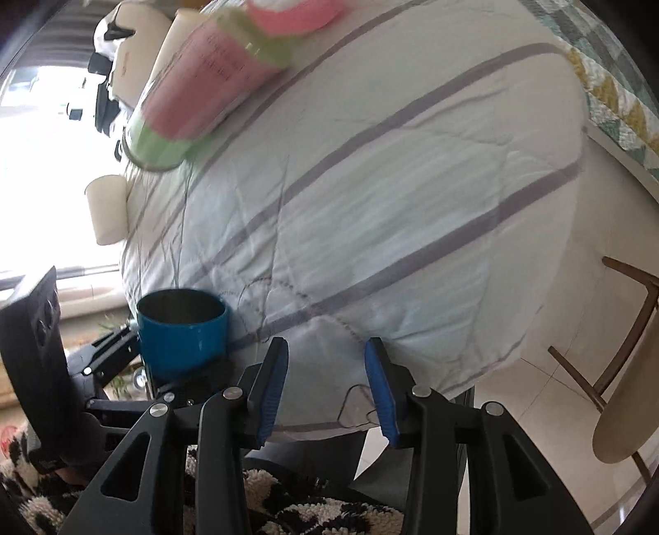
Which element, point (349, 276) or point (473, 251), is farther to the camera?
point (349, 276)

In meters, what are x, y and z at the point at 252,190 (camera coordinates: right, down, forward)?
(-0.044, -0.055, 0.143)

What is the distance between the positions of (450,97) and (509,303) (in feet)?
0.308

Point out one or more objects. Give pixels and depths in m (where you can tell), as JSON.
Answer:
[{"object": "wooden chair", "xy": [625, 370]}, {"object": "shaggy black-and-white rug", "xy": [288, 510]}, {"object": "cup", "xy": [181, 333], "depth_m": 0.126}]

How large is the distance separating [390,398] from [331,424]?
0.081 metres

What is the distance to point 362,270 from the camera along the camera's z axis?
0.115m

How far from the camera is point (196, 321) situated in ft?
0.551

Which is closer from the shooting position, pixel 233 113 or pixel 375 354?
pixel 375 354

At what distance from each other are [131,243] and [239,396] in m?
0.310

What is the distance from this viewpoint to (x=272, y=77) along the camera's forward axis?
126mm

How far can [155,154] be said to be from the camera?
0.462 feet

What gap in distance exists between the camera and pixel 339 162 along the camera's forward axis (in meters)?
0.113

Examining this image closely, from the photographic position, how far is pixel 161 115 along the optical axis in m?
0.113

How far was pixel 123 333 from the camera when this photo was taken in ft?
0.539

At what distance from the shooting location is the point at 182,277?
195 mm

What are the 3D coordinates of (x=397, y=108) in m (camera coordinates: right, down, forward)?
(0.034, -0.080, 0.094)

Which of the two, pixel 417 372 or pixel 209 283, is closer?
pixel 417 372

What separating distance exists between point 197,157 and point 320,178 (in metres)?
0.124
